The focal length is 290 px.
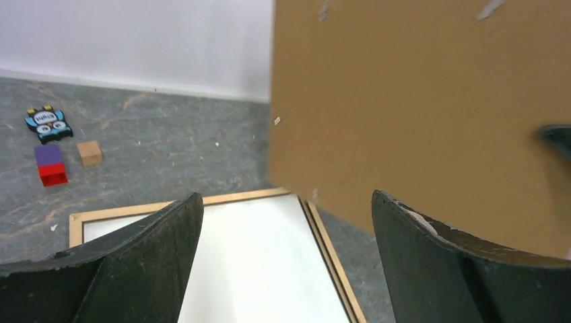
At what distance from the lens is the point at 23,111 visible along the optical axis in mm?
519

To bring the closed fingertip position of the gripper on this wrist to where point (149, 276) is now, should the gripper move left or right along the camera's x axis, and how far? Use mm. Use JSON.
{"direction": "left", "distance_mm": 43}

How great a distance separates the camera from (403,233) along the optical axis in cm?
10.7

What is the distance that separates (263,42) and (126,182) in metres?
0.429

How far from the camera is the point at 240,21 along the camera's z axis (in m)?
0.627

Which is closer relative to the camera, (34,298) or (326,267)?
(34,298)

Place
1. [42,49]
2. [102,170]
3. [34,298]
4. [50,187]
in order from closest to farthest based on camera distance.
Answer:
[34,298] → [50,187] → [102,170] → [42,49]

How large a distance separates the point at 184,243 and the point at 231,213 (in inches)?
17.87

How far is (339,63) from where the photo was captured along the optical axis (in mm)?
384

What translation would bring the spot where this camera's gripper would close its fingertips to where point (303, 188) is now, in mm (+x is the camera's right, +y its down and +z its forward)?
(25, 29, 373)

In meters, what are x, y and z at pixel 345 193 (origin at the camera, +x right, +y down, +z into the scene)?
(0.085, 0.048, 0.450)

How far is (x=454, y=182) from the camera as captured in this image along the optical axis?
0.323 m

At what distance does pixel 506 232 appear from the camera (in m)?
0.298

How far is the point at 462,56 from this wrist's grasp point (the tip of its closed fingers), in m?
0.246

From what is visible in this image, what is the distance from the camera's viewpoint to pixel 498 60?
0.856ft

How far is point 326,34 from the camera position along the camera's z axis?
1.259 feet

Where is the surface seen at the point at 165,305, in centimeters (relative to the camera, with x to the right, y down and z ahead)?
(-4.5, 5.1, 10.3)

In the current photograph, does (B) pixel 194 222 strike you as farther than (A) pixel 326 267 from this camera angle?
No

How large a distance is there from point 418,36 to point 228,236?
1.417 ft

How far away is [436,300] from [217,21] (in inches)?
25.90

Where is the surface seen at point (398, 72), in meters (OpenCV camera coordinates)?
(0.124, -0.103, 0.330)

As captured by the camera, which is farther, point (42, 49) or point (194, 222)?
point (42, 49)

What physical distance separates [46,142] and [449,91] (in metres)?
0.625

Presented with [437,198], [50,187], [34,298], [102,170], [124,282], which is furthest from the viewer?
[102,170]

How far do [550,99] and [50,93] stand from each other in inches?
30.04

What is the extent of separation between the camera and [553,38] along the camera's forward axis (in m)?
0.232

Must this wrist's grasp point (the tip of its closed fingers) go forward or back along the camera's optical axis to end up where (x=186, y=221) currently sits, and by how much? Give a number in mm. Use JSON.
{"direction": "back", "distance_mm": 25}
